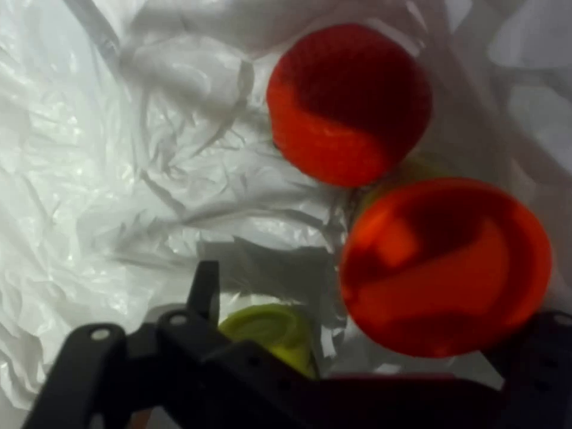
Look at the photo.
The real width of the orange-topped tub is roughly 5 cm.
The orange-topped tub is at a depth of 11 cm.
